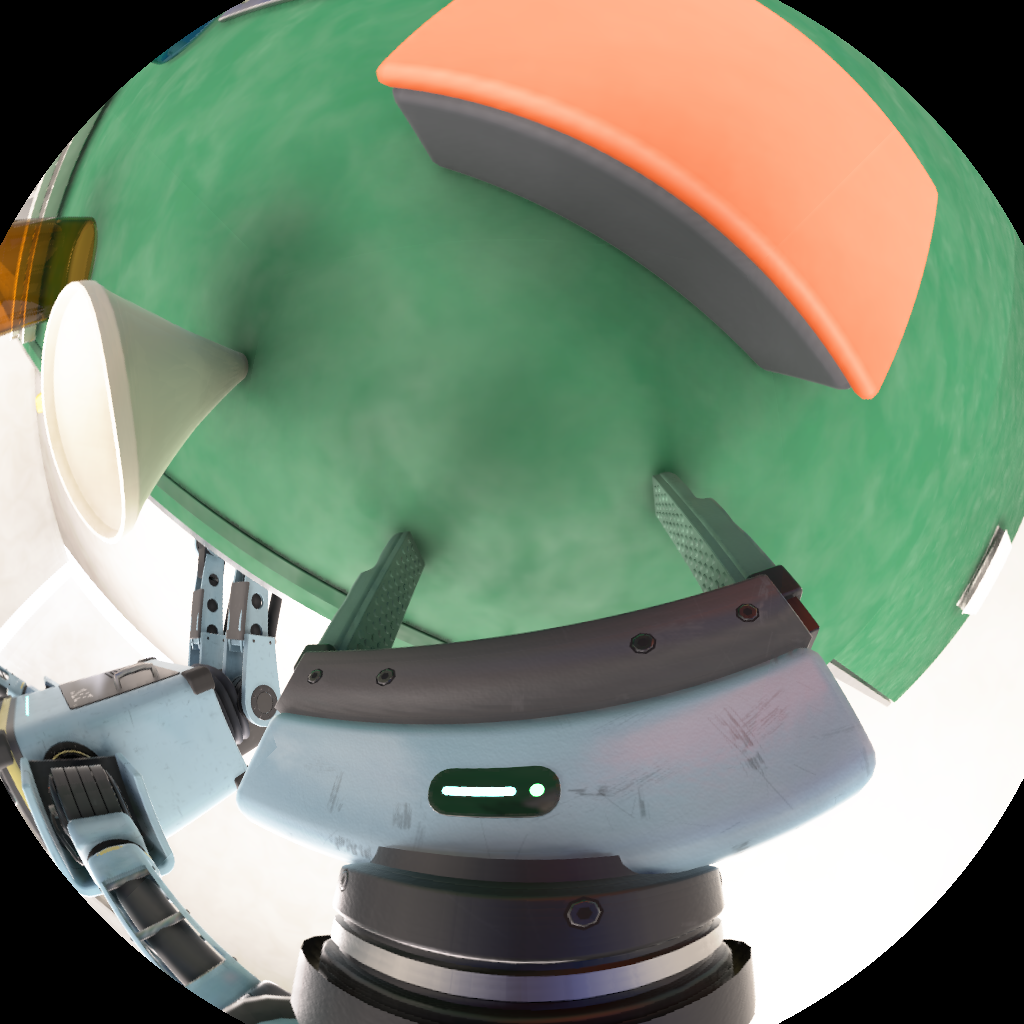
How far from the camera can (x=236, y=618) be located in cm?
53.4

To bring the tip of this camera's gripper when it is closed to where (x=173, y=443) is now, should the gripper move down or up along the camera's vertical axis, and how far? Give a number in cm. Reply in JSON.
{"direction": "up", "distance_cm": 2.7}

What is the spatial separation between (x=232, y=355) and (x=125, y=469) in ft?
0.279

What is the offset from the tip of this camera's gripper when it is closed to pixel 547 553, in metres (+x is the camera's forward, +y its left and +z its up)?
(0.007, -0.008, -0.014)

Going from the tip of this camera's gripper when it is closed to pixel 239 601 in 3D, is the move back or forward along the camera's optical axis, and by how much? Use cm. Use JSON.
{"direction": "forward", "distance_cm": 39.7}

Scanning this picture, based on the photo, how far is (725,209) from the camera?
0.043 meters

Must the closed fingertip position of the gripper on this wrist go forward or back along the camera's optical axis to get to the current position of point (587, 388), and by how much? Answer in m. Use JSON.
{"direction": "back", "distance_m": 0.028}

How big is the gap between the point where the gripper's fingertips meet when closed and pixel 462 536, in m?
0.032

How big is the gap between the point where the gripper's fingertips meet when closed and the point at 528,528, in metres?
0.003

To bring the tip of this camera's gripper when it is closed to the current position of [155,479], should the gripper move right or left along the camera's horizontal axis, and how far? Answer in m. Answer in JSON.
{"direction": "left", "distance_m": 0.120}

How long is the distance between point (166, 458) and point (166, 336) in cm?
3.9

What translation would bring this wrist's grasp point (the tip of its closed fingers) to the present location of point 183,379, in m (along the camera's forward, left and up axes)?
(-0.083, 0.113, 0.047)

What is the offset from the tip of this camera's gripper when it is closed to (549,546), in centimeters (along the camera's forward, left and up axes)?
(0.5, -0.9, -1.1)

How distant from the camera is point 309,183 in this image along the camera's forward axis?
0.269 feet

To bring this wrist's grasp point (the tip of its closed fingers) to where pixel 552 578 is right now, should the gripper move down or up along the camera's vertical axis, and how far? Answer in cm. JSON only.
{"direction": "down", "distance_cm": 2.7}

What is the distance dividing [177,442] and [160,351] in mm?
33

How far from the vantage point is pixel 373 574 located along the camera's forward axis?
127 millimetres

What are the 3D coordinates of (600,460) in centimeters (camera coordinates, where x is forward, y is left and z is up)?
(13.8, -3.6, 2.1)

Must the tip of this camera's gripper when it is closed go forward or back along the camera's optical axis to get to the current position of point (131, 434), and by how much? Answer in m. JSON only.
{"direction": "back", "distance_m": 0.106}

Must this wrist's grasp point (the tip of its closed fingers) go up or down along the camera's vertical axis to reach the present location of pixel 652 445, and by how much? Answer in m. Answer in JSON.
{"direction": "up", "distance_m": 0.032}
